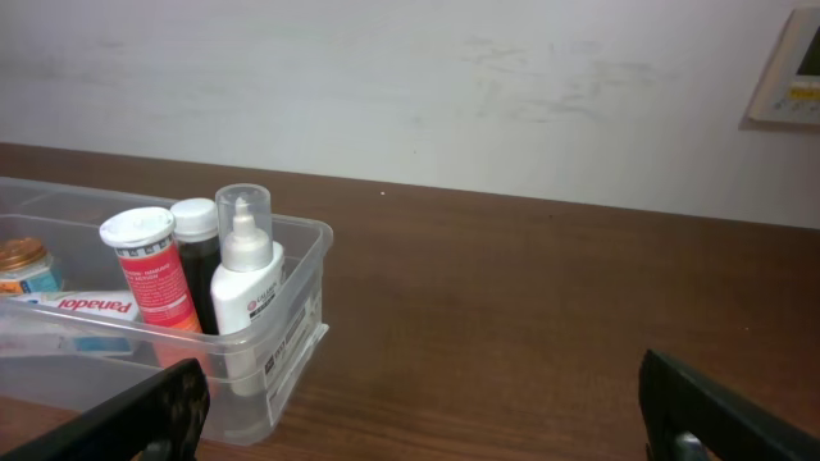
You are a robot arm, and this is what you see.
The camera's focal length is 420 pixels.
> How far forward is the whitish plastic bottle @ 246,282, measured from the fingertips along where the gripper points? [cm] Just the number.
14
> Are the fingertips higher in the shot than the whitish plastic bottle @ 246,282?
no
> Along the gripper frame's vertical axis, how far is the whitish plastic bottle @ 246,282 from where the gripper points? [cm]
down: 6
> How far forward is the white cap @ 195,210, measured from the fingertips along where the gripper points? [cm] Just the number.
19
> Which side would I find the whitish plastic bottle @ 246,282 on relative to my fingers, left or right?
left
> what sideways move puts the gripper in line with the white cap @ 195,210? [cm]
left: 14
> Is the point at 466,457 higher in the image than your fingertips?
no
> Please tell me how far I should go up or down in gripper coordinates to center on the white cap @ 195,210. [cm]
down: 3
